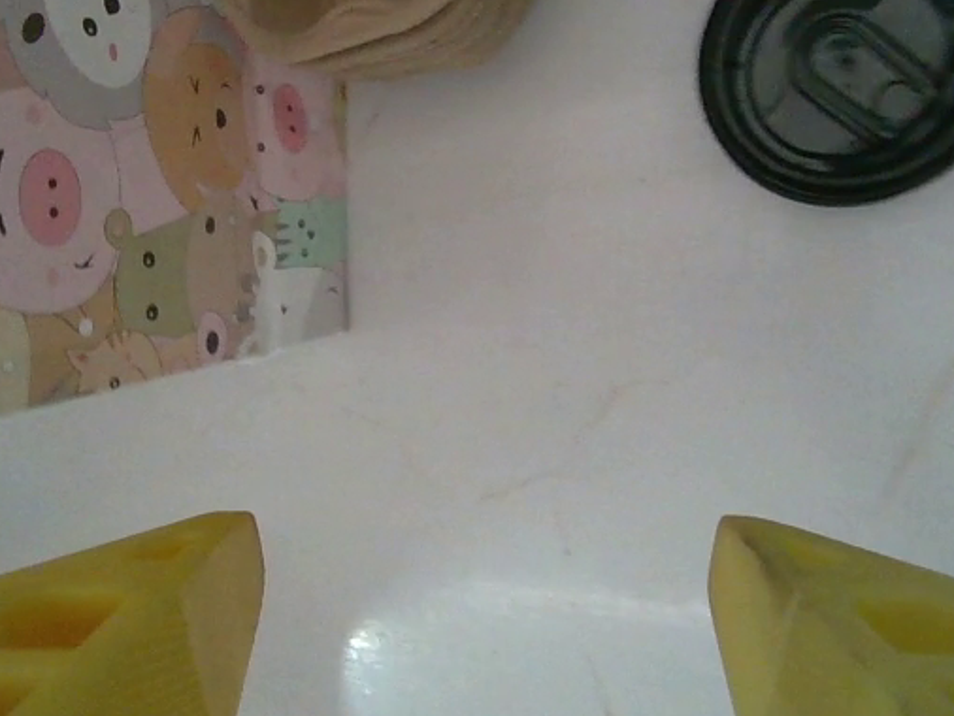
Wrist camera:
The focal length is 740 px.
[request] If an object at the centre and the black lid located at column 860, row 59 were listed from right to left, would the black lid be listed before or after the centre object?
[reply] before
[request] Quick one, camera's view: which side of the black lid is farther from the gripper, right or left?
[reply] right
